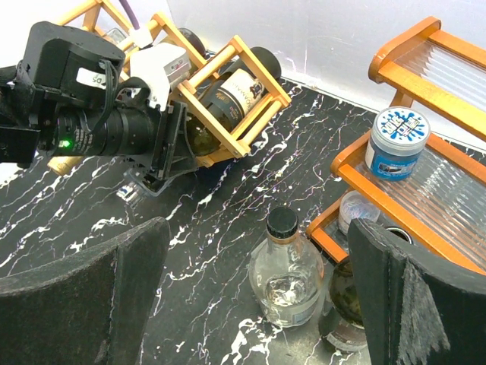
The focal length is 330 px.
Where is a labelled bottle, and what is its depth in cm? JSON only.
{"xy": [285, 265], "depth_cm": 33.3}
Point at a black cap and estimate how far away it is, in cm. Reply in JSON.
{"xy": [283, 217], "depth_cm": 28.8}
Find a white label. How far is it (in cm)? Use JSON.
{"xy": [89, 77], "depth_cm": 29.0}
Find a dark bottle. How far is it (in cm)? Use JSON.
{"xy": [341, 328], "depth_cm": 34.2}
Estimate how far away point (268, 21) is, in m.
0.73
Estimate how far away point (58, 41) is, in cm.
26.4
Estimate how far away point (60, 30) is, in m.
0.27
